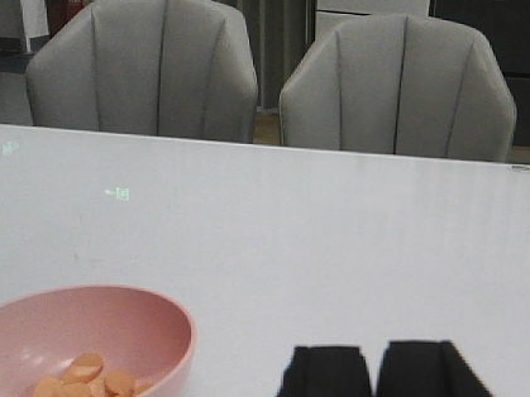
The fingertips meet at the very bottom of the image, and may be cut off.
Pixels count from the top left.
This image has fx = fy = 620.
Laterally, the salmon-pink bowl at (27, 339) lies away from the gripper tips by 0.202 metres left.
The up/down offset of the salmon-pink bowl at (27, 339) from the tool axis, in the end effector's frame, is 0.126 metres down.
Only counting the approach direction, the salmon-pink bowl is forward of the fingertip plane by 0.225 metres.
